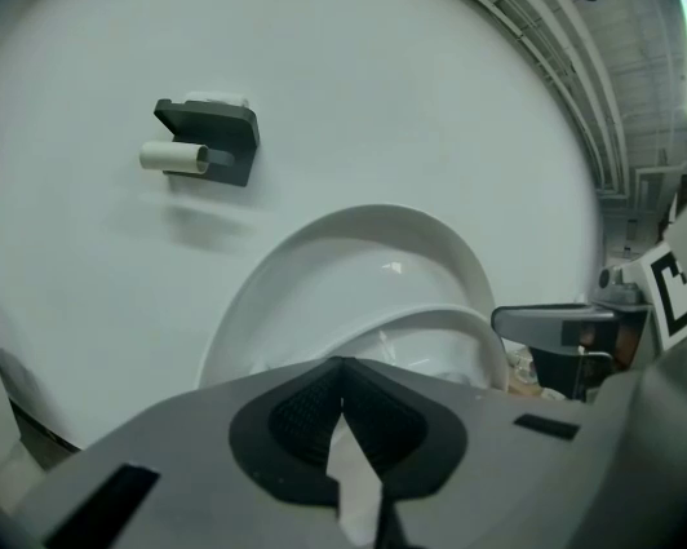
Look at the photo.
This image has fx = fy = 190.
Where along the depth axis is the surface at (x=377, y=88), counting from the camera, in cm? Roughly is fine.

34 cm

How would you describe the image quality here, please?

The picture is a little soft and dim, with strong wide-angle distortion and a slight greenish tint.

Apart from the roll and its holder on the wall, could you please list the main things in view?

There is a white toilet, a white wall, pipes along the ceiling, and the grey and black gripper in front.

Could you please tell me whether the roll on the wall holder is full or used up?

It looks used up

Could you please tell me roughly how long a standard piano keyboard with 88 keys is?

A standard 88-key piano keyboard is a little over 1.2 metres long.

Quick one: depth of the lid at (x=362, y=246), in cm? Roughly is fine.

19 cm

